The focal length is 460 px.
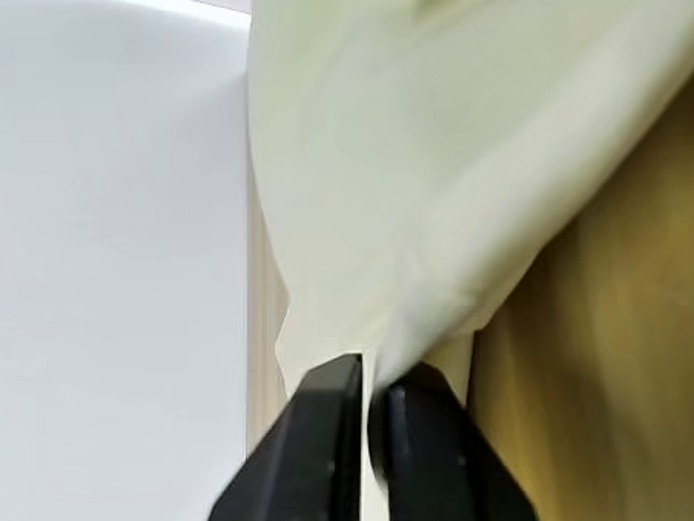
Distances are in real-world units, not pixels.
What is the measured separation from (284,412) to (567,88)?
7.5cm

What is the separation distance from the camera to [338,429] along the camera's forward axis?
0.214 ft

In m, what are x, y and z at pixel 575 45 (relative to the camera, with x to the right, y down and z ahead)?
(0.044, -0.041, 0.092)

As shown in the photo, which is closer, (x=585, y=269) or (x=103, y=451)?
(x=585, y=269)

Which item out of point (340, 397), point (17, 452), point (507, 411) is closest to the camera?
point (340, 397)

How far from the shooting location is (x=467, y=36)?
125mm

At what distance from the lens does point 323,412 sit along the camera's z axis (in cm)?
6.8

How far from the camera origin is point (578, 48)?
0.091 metres

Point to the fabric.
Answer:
(390,189)

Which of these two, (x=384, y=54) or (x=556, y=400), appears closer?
(x=556, y=400)

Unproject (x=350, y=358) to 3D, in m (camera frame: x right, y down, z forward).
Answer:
(0.001, 0.017, 0.079)

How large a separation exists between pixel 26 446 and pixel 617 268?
62.9 centimetres

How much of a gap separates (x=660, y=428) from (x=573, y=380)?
18mm

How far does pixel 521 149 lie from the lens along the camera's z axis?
0.090 metres

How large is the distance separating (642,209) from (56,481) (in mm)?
629

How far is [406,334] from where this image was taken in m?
0.083

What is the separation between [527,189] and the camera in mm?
86

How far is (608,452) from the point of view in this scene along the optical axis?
3.30 inches
